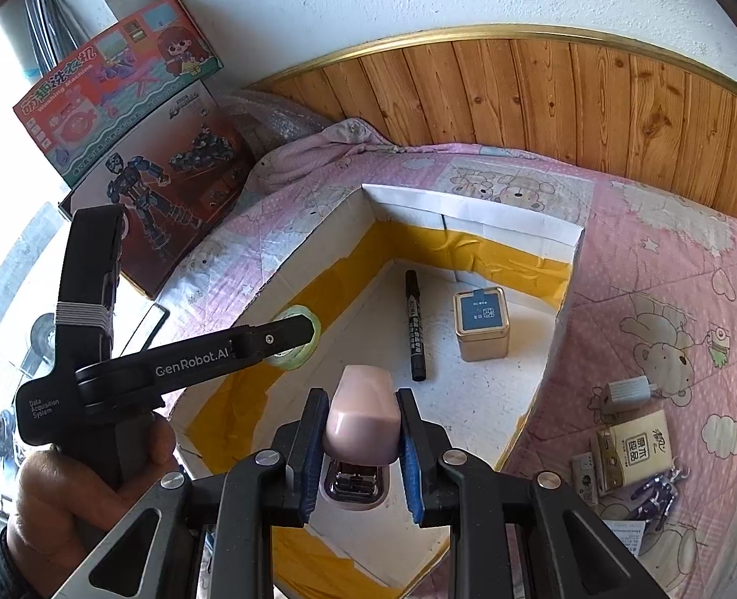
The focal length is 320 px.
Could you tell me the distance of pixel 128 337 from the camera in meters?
0.563

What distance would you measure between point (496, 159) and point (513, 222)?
1.050 feet

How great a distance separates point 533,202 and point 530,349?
23.0cm

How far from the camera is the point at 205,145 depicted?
24.71 inches

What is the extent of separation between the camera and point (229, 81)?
0.622 meters

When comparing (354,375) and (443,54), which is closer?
(354,375)

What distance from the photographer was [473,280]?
32.9 centimetres

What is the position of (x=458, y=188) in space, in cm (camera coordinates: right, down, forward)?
(14.1, -17.4, 46.0)

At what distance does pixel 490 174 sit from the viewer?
17.97 inches

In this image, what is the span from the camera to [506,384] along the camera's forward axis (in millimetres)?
264

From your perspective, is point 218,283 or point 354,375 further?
point 218,283

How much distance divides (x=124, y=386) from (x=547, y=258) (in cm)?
29.3

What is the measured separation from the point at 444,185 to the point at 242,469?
49.1cm

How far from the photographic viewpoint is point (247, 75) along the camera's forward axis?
601 mm

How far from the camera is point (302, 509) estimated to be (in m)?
0.065

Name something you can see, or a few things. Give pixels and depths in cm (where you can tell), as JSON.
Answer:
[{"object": "pink stapler", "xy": [362, 414], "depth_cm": 9.4}, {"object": "quilt", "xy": [668, 286]}, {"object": "small gold tin", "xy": [482, 324], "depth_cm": 25.6}, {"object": "black marker pen", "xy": [415, 339], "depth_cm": 31.1}]

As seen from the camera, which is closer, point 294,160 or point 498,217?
point 498,217

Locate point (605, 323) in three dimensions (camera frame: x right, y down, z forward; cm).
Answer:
(24.4, 2.1, 25.7)
